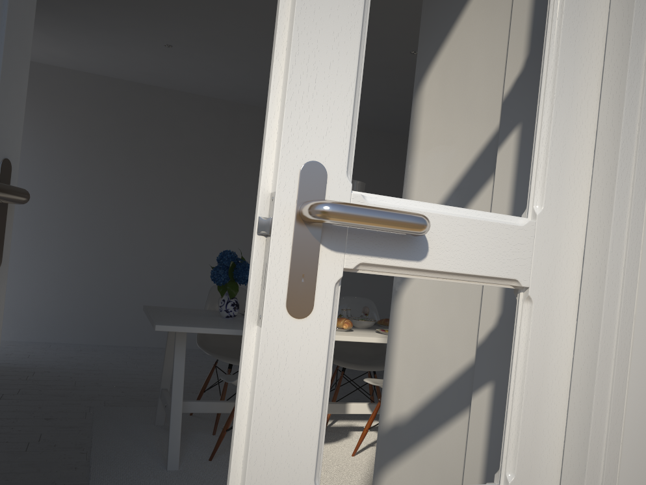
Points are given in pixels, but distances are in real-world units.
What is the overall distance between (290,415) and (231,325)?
6.50 feet

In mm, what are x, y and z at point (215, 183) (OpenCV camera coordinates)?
(-1104, -609, 5929)

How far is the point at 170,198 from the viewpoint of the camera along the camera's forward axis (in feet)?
18.9

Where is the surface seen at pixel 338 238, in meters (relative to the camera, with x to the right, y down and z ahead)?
(0.02, -0.01, 0.81)

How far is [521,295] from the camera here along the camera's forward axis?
3.10ft

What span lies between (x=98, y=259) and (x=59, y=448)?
10.1 feet

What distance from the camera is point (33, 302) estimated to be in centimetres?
532

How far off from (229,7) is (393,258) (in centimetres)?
335

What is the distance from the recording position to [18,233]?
5.28 m

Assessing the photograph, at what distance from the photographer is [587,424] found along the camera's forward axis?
92 centimetres

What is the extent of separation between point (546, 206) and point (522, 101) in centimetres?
42

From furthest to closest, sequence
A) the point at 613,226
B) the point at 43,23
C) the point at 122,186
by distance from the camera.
the point at 122,186, the point at 43,23, the point at 613,226

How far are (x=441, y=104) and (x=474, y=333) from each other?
672 mm

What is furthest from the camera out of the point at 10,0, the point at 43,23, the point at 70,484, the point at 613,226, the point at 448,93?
the point at 43,23

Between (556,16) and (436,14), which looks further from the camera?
(436,14)

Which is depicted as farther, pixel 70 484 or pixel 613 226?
pixel 70 484

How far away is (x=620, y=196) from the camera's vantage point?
36.7 inches

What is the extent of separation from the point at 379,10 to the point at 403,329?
2488 millimetres

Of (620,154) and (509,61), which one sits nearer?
(620,154)

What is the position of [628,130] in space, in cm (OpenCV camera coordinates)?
(49, -18, 94)

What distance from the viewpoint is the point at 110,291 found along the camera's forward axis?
556 cm

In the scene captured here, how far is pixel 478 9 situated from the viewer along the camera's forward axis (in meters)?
1.55

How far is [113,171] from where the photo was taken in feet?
18.3
